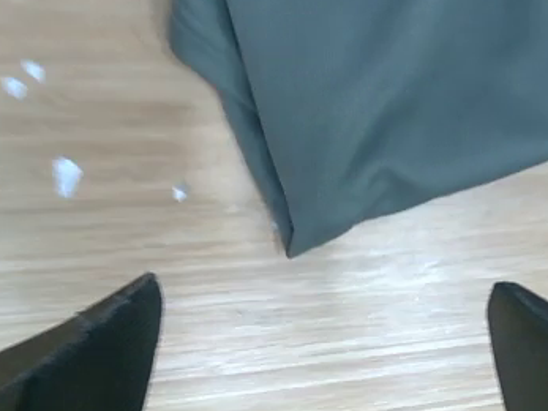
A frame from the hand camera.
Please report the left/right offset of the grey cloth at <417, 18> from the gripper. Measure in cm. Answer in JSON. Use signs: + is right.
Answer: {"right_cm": 3.5}
